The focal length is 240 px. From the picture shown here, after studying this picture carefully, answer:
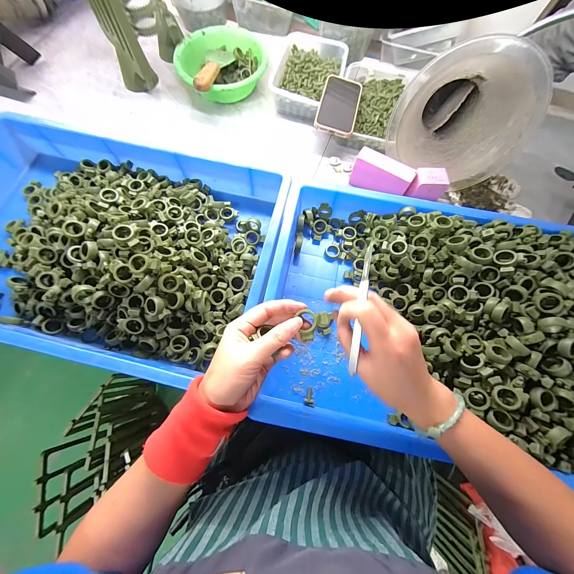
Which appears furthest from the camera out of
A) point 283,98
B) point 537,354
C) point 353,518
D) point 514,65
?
point 283,98

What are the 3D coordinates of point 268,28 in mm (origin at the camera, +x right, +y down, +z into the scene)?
(-49, -678, 637)

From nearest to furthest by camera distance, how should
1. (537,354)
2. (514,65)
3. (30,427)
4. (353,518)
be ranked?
(353,518), (537,354), (514,65), (30,427)

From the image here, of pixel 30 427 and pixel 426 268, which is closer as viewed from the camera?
pixel 426 268

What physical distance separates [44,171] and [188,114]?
316 millimetres

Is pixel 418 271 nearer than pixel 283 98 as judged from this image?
Yes

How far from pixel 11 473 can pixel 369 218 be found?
1.749m

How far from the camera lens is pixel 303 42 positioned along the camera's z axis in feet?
1.925

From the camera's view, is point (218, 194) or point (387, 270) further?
point (218, 194)

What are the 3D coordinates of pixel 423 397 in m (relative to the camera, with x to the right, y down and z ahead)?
(0.134, 0.108, 0.238)

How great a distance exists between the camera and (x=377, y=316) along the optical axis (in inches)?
8.61

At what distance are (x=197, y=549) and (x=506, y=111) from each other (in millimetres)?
723

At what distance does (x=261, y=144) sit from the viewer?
0.562 meters

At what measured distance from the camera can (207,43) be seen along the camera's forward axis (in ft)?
1.873

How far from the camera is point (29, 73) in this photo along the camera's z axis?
1.876 ft

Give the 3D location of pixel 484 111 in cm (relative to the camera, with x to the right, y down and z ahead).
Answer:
(36.9, -32.7, 45.3)

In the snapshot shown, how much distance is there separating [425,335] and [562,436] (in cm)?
17.3

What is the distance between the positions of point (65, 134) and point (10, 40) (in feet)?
1.141

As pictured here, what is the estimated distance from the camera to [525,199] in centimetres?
51.6

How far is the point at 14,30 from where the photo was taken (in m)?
0.589

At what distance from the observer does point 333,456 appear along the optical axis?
15.83 inches

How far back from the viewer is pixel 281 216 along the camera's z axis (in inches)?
15.45

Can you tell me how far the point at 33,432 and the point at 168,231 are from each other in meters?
1.410
